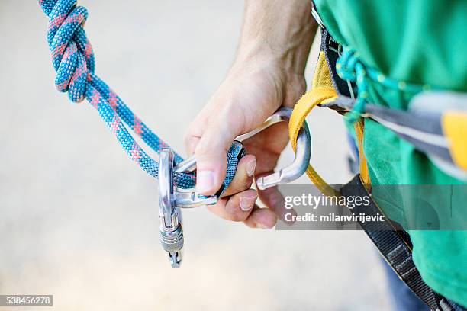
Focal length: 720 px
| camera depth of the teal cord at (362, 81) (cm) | 53.2 |
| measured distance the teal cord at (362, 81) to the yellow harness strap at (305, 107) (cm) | 7.4 |
